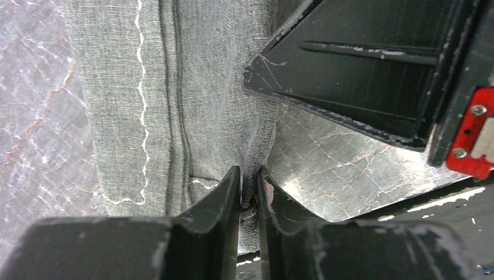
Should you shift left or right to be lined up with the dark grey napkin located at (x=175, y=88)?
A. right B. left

B

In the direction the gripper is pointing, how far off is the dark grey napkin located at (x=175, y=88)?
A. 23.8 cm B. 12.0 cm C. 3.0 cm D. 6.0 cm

D

